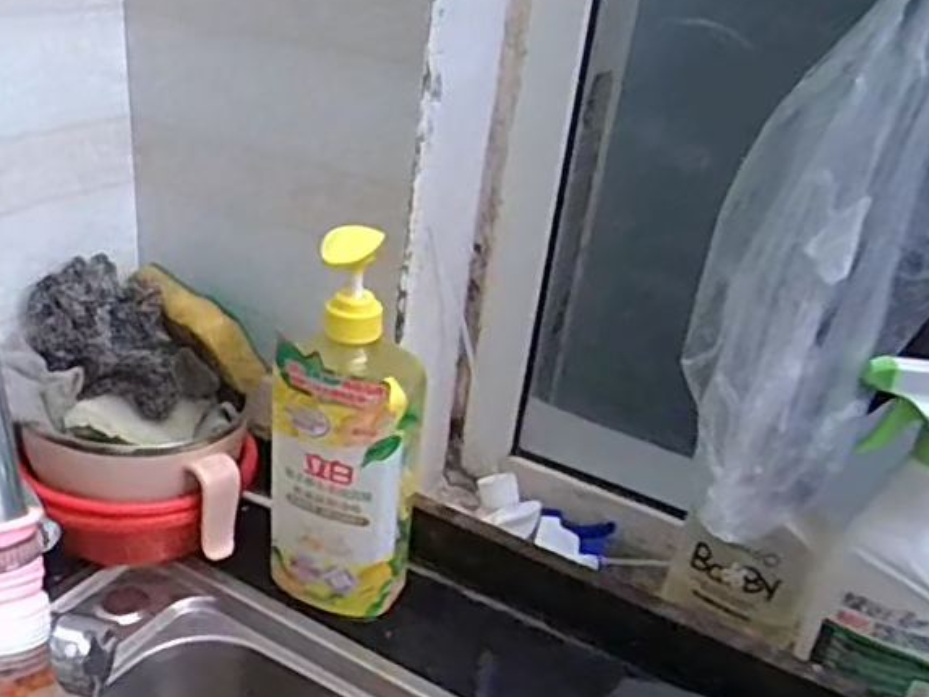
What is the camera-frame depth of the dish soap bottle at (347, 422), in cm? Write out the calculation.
Edges: (350, 225), (350, 621)
True size parallel to the image plane ~ 25.8 cm
Size in pixels = 621 - 225 = 396 px
Focal length ~ 920 px
Distance = focal length * true size / size in pixels = 920 * 25.8 / 396 = 59.9 cm
